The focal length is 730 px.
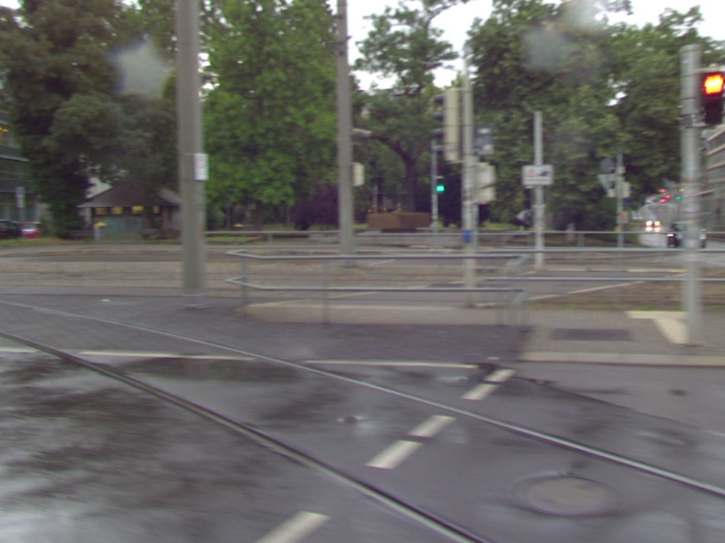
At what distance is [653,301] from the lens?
13.0 meters

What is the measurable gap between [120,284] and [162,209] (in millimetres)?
33893

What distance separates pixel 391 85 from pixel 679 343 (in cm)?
3111

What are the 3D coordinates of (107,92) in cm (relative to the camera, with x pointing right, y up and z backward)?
(-1379, 952, -4044)

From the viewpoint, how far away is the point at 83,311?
518 inches

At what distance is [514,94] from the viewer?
3504 centimetres

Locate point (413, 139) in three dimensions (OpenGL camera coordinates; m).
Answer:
(2.81, 6.92, -38.75)

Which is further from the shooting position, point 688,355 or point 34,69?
point 34,69

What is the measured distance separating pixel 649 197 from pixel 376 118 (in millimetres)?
15091

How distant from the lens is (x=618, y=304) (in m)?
12.9

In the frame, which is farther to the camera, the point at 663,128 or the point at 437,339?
the point at 663,128

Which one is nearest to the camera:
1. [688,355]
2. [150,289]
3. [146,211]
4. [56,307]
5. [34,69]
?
[688,355]

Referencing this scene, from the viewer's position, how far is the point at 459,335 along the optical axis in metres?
9.40

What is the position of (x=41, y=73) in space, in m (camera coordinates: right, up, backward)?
(-14.37, 8.72, -33.61)

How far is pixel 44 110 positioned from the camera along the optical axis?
1348 inches

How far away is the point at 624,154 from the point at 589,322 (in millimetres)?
22973

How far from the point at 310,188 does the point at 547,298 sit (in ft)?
77.6

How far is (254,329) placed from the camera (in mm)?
10323

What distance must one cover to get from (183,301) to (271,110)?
19.1 metres

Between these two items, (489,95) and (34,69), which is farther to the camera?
(489,95)

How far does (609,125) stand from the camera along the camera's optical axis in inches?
1194

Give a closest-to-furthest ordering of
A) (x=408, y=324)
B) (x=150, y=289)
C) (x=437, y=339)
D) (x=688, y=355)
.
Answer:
(x=688, y=355)
(x=437, y=339)
(x=408, y=324)
(x=150, y=289)

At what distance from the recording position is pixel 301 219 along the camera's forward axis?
63.3 meters
